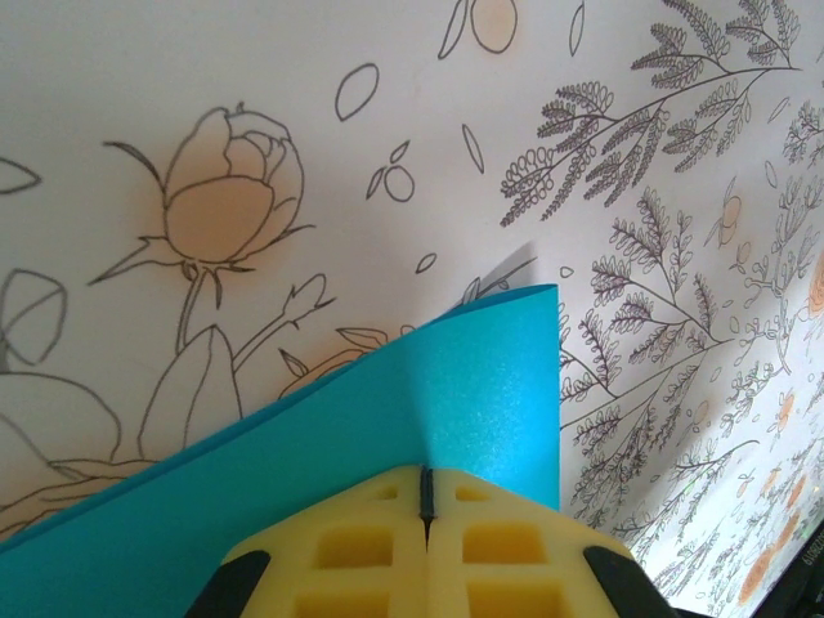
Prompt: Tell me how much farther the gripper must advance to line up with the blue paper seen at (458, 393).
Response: About 0.6 centimeters

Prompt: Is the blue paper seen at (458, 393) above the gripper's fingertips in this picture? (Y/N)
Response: Y

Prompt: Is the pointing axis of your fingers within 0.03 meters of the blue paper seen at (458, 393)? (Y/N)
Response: Y

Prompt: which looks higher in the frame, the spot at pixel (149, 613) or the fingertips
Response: The fingertips

